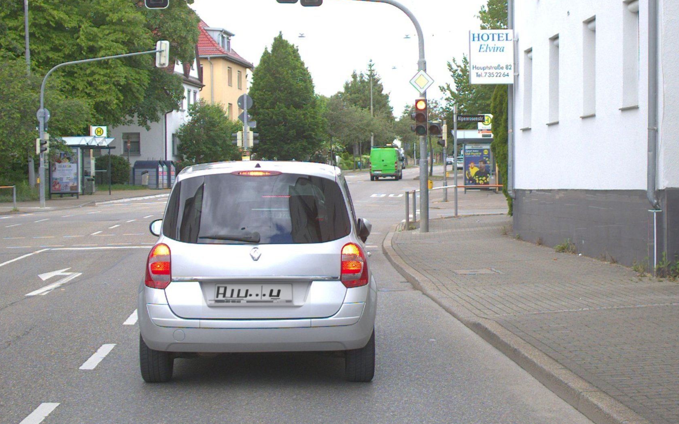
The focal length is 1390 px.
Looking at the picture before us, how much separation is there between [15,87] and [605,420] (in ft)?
176

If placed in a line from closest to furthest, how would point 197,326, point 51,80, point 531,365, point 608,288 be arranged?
point 197,326, point 531,365, point 608,288, point 51,80

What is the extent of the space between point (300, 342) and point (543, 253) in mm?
13342

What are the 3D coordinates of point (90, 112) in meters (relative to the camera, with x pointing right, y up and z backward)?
(-11.18, 4.45, -62.18)

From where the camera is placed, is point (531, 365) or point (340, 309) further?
point (531, 365)

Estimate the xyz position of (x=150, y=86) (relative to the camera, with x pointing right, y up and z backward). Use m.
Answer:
(-10.25, 6.74, -75.13)

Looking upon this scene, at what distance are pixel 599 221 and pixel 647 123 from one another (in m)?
2.98

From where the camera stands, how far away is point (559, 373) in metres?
9.71

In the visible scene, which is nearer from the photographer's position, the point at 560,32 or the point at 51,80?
the point at 560,32

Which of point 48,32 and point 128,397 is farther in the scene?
point 48,32

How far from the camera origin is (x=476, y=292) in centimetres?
1639

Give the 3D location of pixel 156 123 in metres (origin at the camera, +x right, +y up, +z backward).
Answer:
(-10.32, 4.98, -78.16)

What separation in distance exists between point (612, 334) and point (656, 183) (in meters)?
6.08

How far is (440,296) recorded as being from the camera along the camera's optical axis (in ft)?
53.2

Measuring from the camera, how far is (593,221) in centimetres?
2071

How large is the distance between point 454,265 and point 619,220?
245 cm

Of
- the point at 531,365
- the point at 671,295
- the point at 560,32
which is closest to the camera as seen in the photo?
the point at 531,365

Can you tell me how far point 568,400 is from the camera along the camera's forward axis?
9095 millimetres

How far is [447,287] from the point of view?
17061mm

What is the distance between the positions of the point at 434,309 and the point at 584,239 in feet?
22.4

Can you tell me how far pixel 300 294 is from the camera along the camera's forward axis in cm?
922

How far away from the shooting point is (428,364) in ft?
35.7

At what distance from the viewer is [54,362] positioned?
10.8 metres
